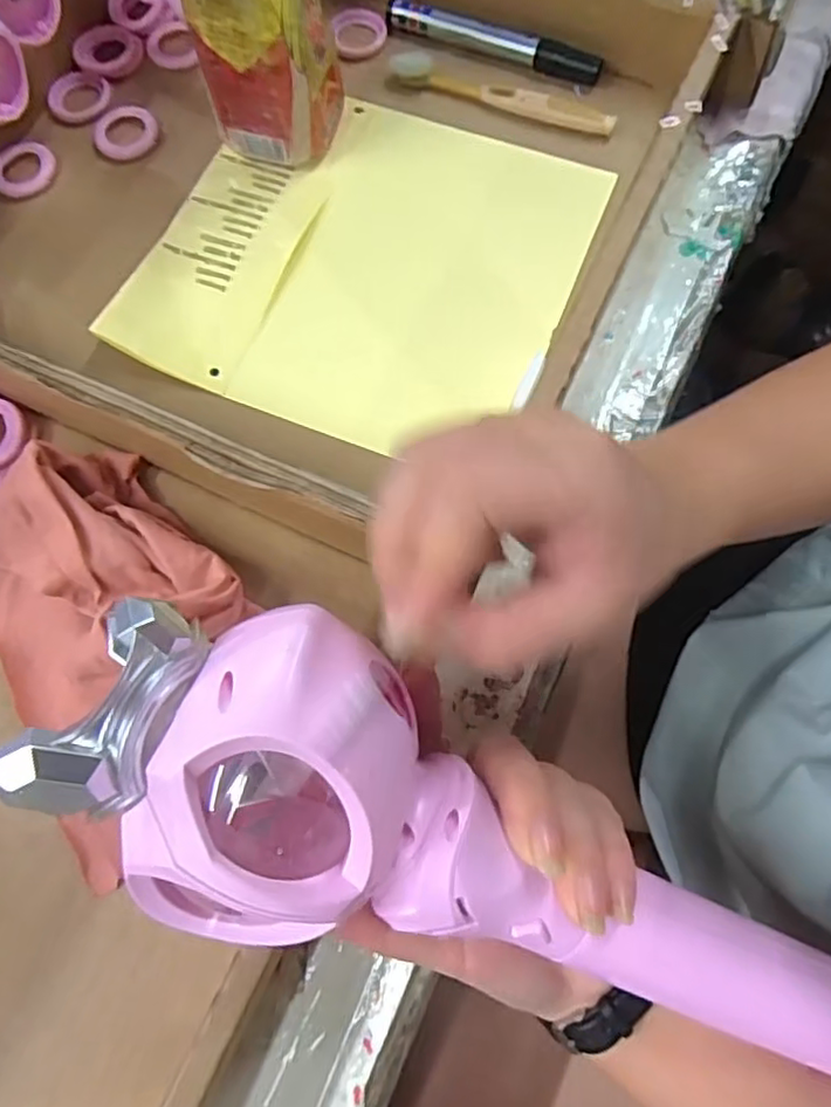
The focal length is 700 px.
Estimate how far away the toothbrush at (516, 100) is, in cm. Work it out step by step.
Edges: (388, 63), (615, 124)
Actual span across the view ≈ 14.0 cm
Span in the image = sqrt((615 - 388)^2 + (124 - 63)^2) = 235 px
Depth = focal length * actual span / span in the image = 700 * 14.0 / 235 = 41.7 cm
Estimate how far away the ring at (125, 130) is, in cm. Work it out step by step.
Edges: (93, 134), (159, 134)
Actual span across the view ≈ 4.0 cm
Span in the image = 159 - 93 = 66 px
Depth = focal length * actual span / span in the image = 700 * 4.0 / 66 = 42.4 cm
